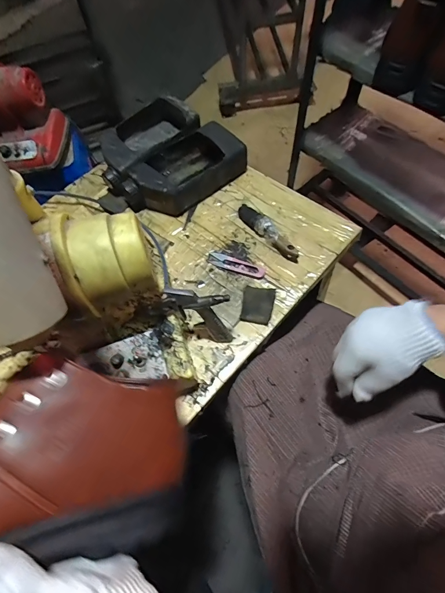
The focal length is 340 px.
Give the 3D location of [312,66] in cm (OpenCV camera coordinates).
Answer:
(22.3, -57.3, 83.8)

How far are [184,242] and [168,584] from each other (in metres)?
0.740

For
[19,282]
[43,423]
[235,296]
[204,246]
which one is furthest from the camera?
[204,246]

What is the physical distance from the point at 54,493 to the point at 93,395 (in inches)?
2.79

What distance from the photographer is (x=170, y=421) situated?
291 millimetres

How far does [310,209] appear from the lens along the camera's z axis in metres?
0.609

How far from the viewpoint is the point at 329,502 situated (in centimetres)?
39.6

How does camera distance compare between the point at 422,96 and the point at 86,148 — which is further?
the point at 86,148

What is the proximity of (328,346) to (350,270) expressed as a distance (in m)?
0.684

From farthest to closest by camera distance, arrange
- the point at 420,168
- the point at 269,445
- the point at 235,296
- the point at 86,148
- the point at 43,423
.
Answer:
the point at 86,148, the point at 420,168, the point at 235,296, the point at 269,445, the point at 43,423

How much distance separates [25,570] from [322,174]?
123.0 cm

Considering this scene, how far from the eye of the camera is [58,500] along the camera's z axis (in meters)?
0.244

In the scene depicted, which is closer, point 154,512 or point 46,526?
point 46,526

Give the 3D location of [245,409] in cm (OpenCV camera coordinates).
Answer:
(3.3, 15.9, 47.3)

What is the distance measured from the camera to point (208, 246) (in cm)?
59.3

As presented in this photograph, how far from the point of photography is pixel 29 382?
25.9 cm

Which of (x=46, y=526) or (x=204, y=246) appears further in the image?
(x=204, y=246)

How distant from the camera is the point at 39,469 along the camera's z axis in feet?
0.797

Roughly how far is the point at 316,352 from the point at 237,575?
1.994 ft

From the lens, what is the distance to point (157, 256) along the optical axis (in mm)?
520

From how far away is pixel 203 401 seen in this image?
465mm

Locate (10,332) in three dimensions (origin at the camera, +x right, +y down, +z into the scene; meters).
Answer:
(-0.137, 0.023, 0.219)

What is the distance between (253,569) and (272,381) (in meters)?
0.579
